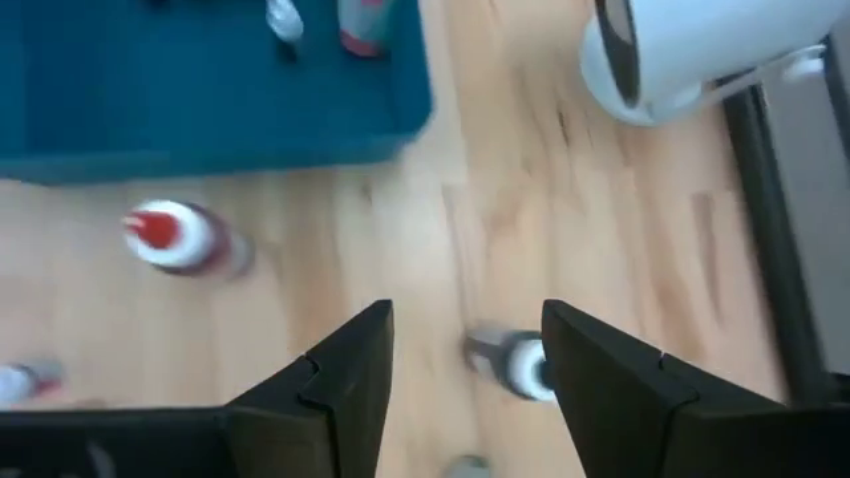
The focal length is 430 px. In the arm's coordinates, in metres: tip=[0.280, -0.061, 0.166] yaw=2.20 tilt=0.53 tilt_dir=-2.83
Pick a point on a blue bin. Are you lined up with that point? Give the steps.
Blue bin: pixel (154, 92)
Where the gripper would land: (392, 306)
Offset right in the picture ≈ -0.159 m
Offset up in the picture ≈ 0.138 m
Picture right, in the arm's axes = (cos(yaw), sin(yaw)) = (cos(2.20), sin(2.20)) = (-0.589, 0.808)
Picture up, in the arm's axes = (-sin(yaw), cos(yaw)) = (-0.808, -0.589)
Move = offset right × picture right + offset up × picture up = -0.159 × (-0.589, 0.808) + 0.138 × (-0.808, -0.589) = (-0.018, -0.210) m
Goal = tip + move = (0.280, -0.061) + (-0.018, -0.210) = (0.262, -0.271) m
Length of the move = √((-0.018)² + (-0.210)²) = 0.211 m
Lined up (within 0.02 m)? 0.211 ≥ 0.02, so no
